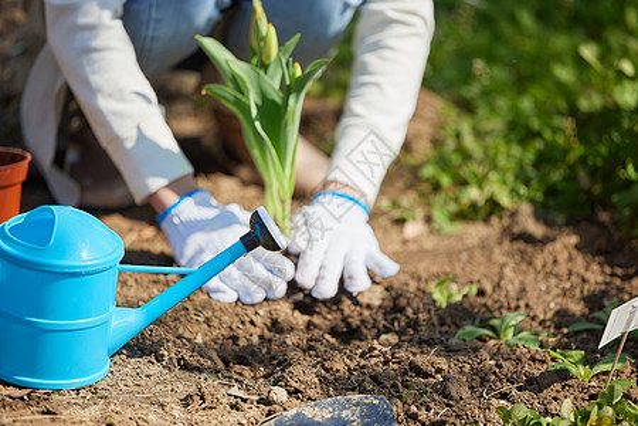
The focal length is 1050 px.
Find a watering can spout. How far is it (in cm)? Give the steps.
Position in the image: (193, 280)
Endpoints: (109, 340), (275, 225)
Size in pixels = √((275 - 109)² + (340 - 225)²) = 202 px
Actual size ≈ 21.6 cm
Depth = focal length · actual size / size in pixels = 1050 · 21.6 / 202 = 112.3 cm
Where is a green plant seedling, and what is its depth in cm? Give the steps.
Position in the image: (504, 331)
Endpoints: (460, 330), (543, 332)
Size in pixels = √((543 - 460)² + (332 - 330)²) = 83 px
Actual size ≈ 10.2 cm
Depth = focal length · actual size / size in pixels = 1050 · 10.2 / 83 = 129.0 cm
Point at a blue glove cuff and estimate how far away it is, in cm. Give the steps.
Position in the image: (342, 196)
Endpoints: (318, 193), (369, 209)
Size in pixels = √((369 - 318)² + (209 - 193)²) = 53 px
Actual size ≈ 7.2 cm
Depth = focal length · actual size / size in pixels = 1050 · 7.2 / 53 = 142.6 cm
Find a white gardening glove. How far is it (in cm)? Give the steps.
Position in the image: (217, 235)
Endpoints: (172, 206), (281, 296)
Size in pixels = √((281 - 172)² + (296 - 206)²) = 141 px
Actual size ≈ 17.9 cm
Depth = focal length · actual size / size in pixels = 1050 · 17.9 / 141 = 133.3 cm
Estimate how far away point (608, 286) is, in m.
1.448
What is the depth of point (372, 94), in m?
1.477
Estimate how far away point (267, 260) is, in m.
1.335
